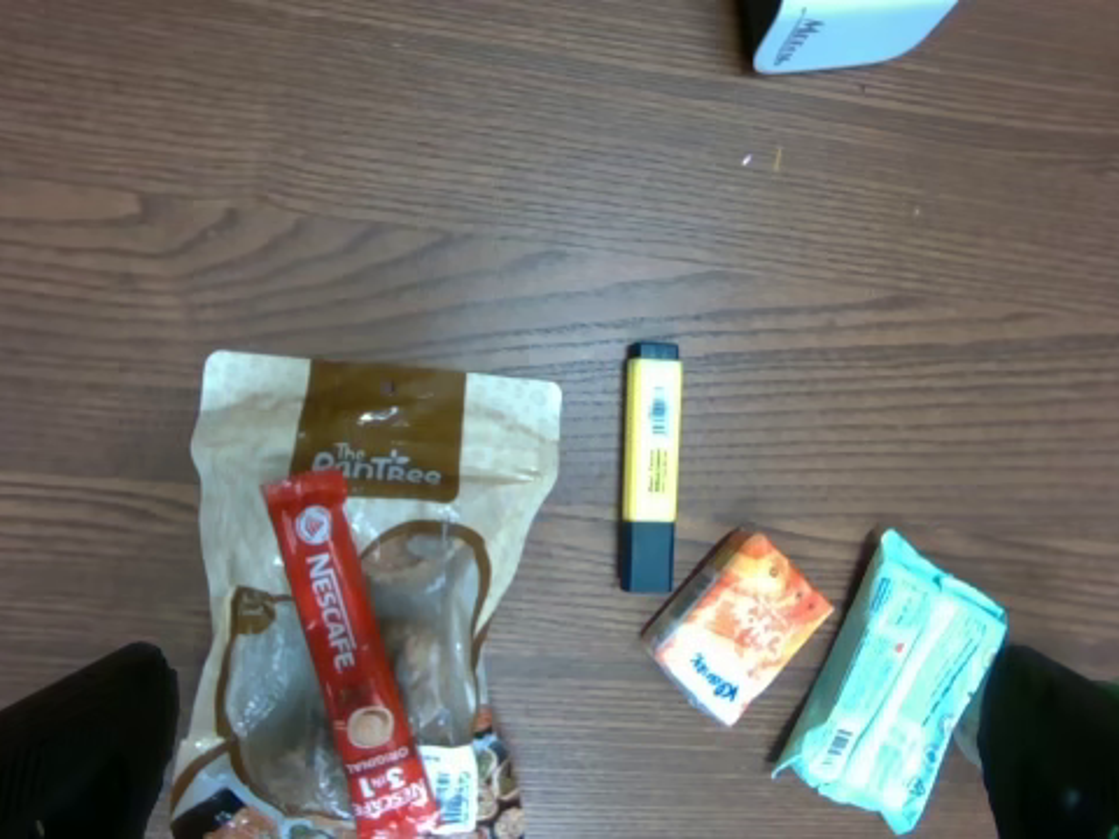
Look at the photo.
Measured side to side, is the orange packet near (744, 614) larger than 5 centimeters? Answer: Yes
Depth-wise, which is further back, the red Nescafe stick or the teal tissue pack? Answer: The teal tissue pack
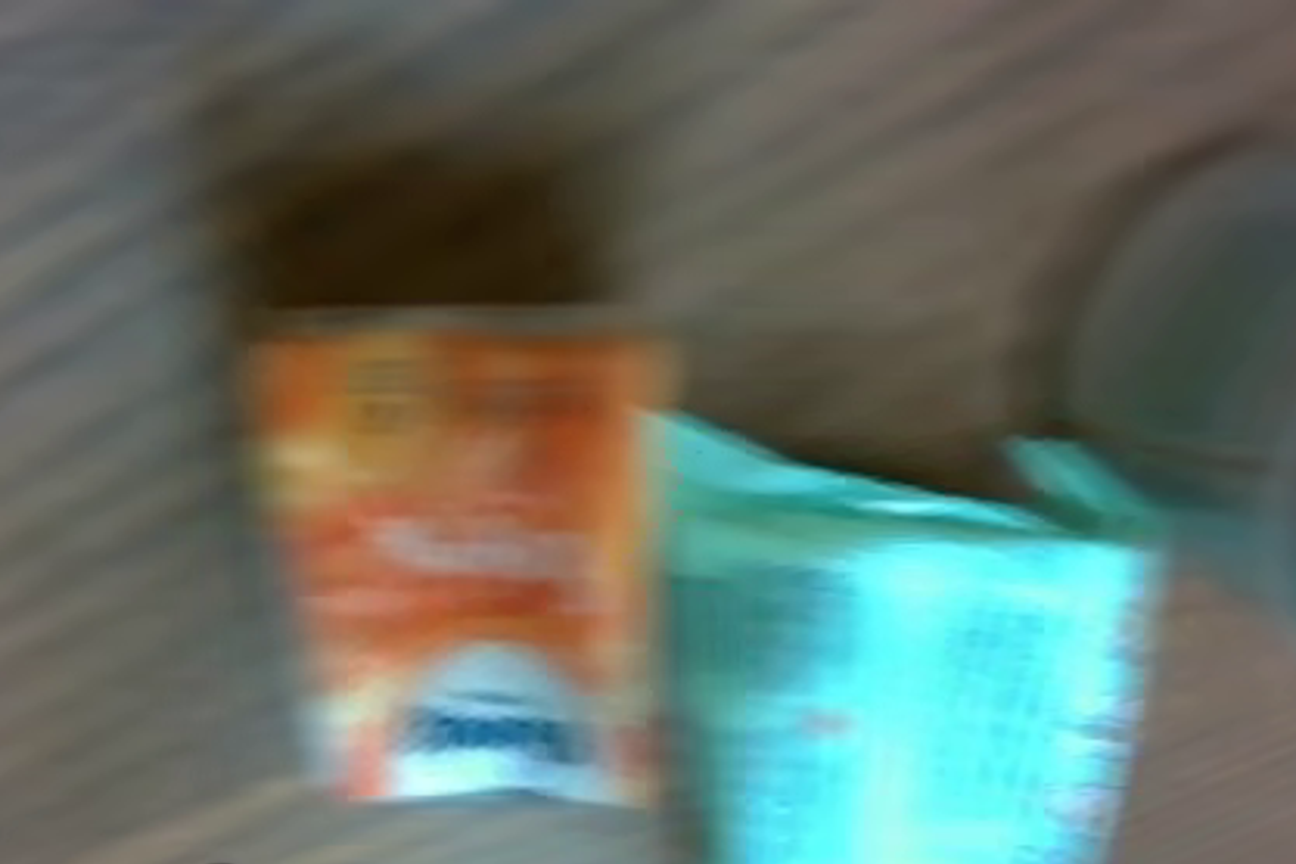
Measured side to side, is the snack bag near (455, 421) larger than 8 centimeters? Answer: No
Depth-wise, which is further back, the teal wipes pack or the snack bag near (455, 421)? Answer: The teal wipes pack
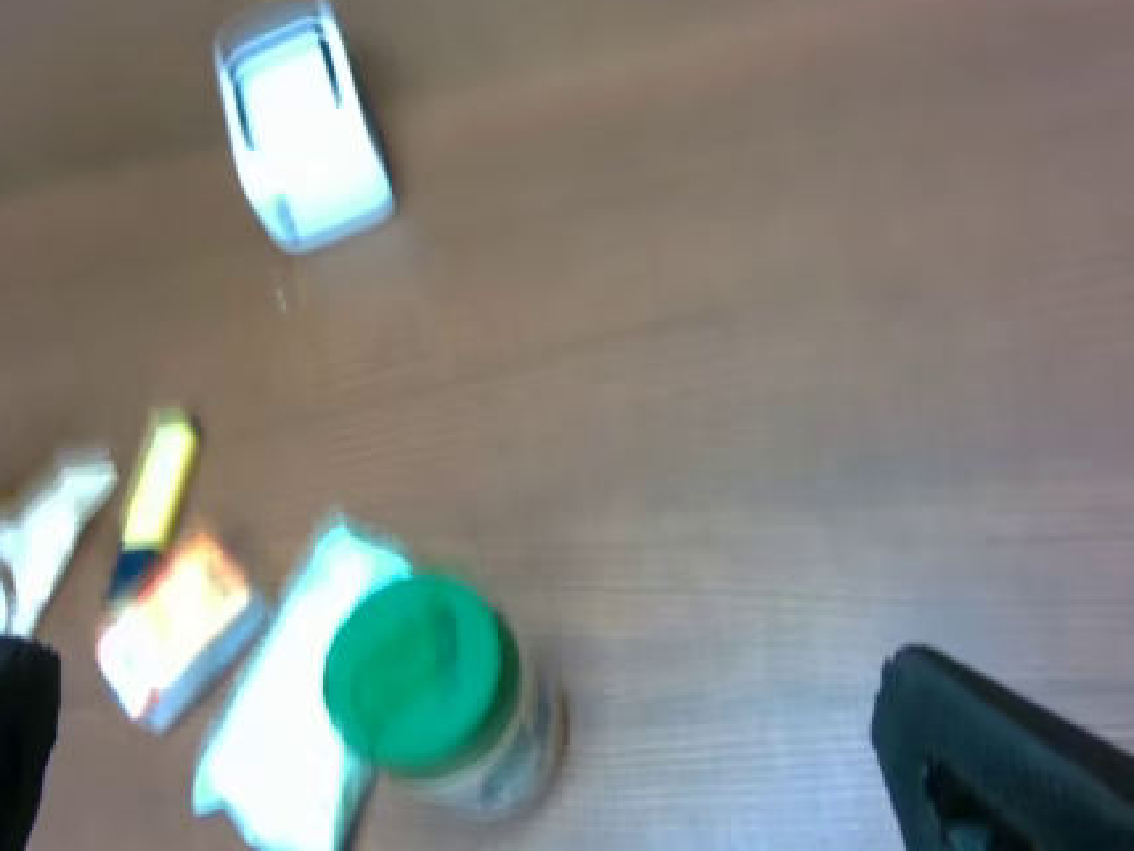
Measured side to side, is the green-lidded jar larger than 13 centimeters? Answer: No
